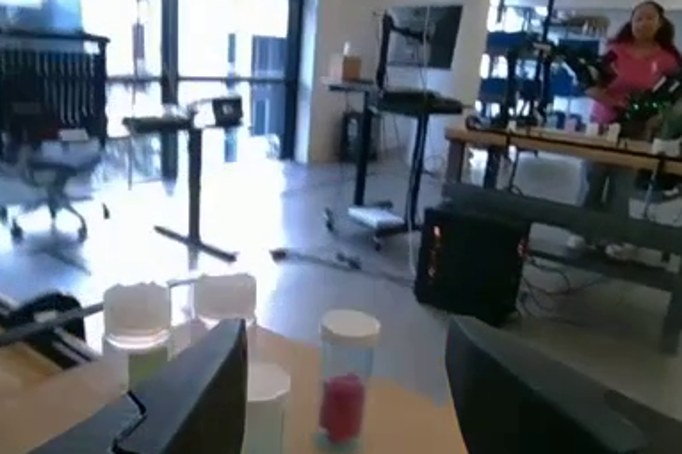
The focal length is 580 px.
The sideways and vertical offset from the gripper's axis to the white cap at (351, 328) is 0.01 meters to the right and 0.07 meters down.
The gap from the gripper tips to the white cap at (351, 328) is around 0.14 meters.
